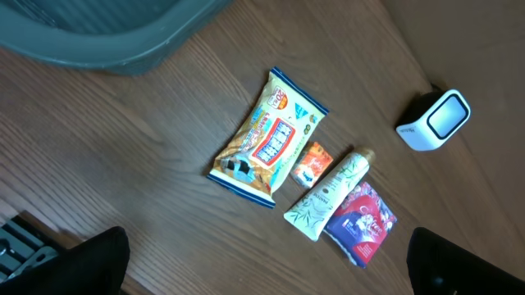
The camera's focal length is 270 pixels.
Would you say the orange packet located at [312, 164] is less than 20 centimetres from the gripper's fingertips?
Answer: Nope.
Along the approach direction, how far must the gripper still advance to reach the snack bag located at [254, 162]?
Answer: The snack bag located at [254, 162]: 33.6 centimetres.
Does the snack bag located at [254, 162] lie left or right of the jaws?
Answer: Left for the snack bag located at [254, 162].
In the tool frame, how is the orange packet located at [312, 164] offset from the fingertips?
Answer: It's 9.1 centimetres right, 17.2 centimetres down and 36.1 centimetres forward in the gripper's frame.
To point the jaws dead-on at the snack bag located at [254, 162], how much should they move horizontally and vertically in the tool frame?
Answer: In gripper coordinates, pointing the fingers straight at the snack bag located at [254, 162] calls for a shift of 1.6 centimetres left and 15.5 centimetres down.
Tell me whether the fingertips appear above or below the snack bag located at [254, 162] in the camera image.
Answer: The fingertips appear below the snack bag located at [254, 162] in the camera image.
